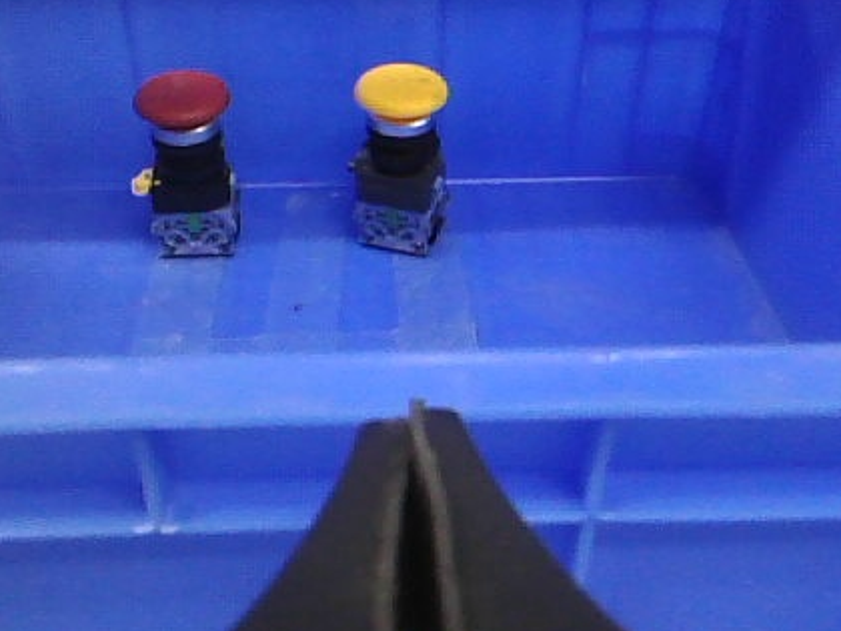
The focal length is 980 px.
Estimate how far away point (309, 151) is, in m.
0.45
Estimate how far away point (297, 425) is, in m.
0.14
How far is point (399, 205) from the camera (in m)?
0.41
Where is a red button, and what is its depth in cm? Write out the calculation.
Position in the image: (183, 99)
Endpoints: (135, 101), (231, 101)
Size in pixels = 231 - 135 = 96 px
True size ~ 3.7 cm
Depth = focal length * true size / size in pixels = 980 * 3.7 / 96 = 37.8 cm
